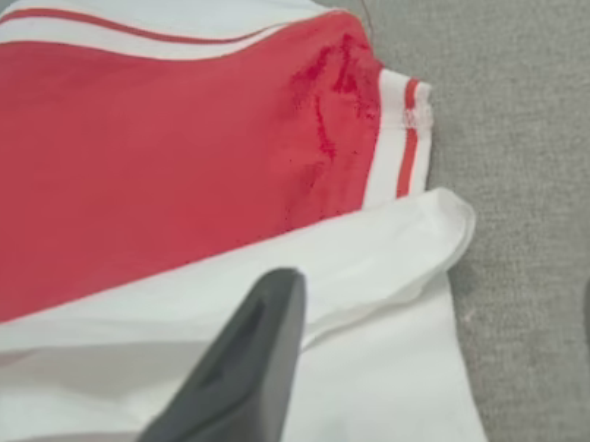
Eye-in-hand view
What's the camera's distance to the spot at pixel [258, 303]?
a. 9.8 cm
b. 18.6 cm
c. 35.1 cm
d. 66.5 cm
a. 9.8 cm
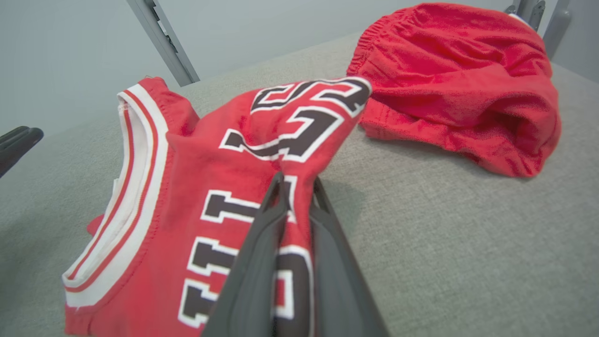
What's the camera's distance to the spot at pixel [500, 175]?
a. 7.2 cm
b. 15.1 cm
b. 15.1 cm
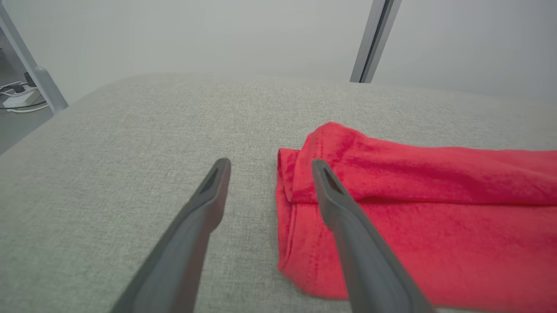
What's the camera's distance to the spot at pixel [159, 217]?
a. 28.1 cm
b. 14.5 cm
b. 14.5 cm
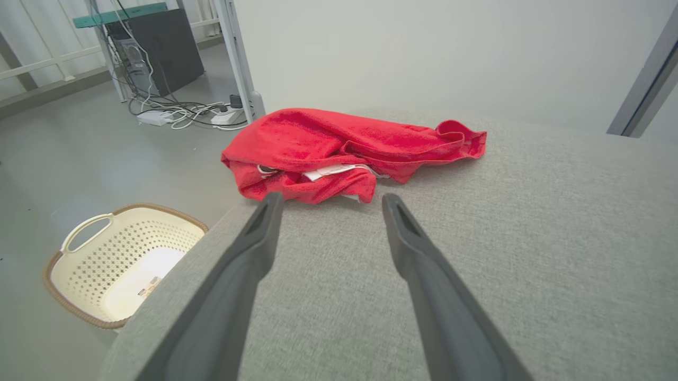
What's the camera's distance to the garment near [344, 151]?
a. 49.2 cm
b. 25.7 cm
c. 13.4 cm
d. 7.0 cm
b. 25.7 cm
